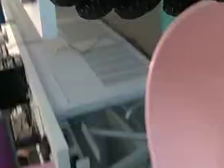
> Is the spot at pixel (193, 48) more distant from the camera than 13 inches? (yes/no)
no
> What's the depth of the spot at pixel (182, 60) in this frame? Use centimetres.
16.7 centimetres
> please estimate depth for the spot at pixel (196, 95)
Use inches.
7.1 inches
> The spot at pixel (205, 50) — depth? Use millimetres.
162 millimetres
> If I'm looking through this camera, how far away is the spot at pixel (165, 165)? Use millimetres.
194 millimetres
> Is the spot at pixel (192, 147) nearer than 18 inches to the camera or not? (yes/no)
yes
